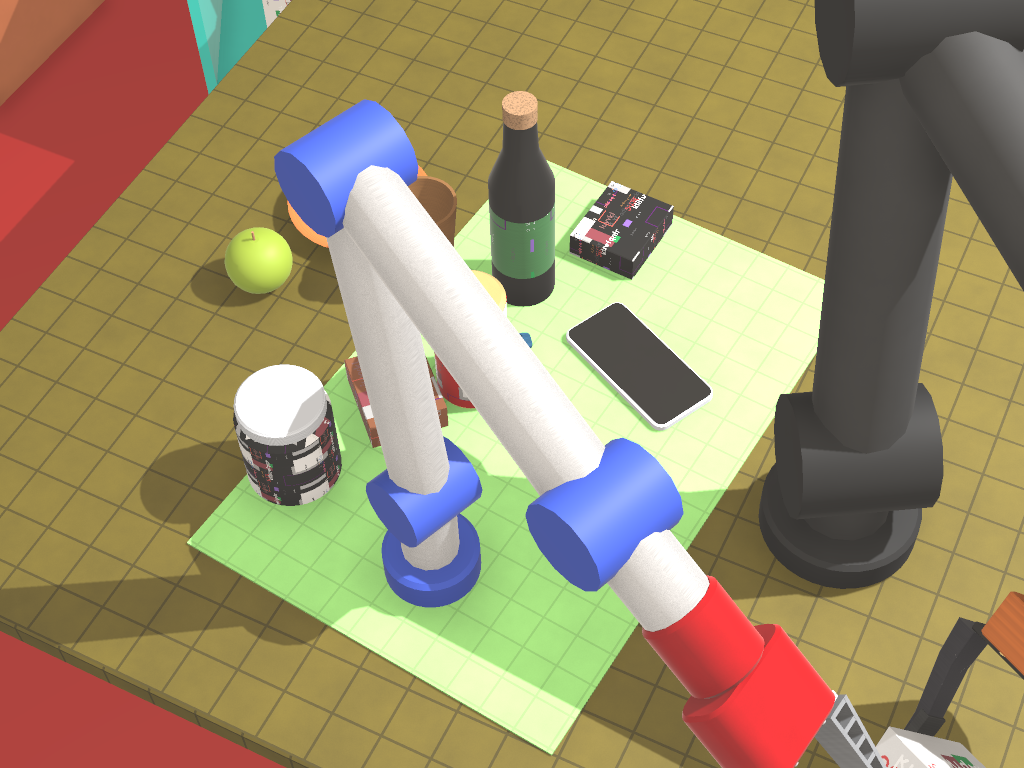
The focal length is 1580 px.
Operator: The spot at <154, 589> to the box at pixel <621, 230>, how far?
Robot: 0.55 metres
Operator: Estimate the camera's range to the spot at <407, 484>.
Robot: 1.19 metres
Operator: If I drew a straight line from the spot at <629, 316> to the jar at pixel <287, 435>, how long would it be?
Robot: 0.37 metres
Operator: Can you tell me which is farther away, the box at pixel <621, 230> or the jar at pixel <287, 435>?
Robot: The box
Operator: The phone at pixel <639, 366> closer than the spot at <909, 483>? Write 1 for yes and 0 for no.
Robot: 0
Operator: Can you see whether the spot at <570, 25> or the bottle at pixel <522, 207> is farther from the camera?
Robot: The spot at <570, 25>
